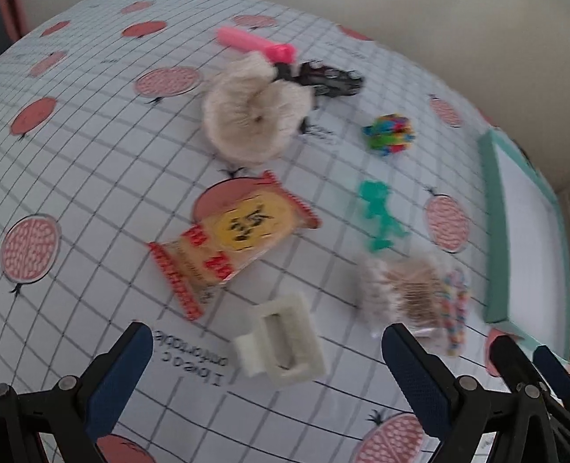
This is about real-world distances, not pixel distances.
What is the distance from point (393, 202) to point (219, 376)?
0.584ft

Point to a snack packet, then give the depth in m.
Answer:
(235, 237), 0.152 m

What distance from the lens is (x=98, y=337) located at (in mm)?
125

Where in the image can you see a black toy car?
(329,78)

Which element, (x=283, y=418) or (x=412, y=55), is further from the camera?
(x=412, y=55)

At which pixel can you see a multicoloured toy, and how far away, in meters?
[389, 134], 0.218 meters

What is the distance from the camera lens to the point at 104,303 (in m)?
0.134

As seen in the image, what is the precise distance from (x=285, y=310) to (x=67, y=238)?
0.152 metres

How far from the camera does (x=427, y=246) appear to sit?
19.7 centimetres

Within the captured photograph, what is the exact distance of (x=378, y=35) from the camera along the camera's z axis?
330 mm

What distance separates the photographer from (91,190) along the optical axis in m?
0.157

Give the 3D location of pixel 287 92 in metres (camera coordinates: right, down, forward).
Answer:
(0.003, -0.094, 0.167)

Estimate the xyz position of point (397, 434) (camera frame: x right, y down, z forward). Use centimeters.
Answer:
(8.1, 13.9, 13.7)

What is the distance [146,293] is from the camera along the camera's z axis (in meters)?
0.143

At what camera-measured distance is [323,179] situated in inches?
7.80

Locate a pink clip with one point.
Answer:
[256,43]

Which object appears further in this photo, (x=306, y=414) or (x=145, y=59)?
(x=145, y=59)

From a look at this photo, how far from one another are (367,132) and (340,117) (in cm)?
2.8

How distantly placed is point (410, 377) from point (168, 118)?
0.231m

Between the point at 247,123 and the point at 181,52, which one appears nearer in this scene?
the point at 247,123

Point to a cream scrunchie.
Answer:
[254,113]

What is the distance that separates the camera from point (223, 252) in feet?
0.489
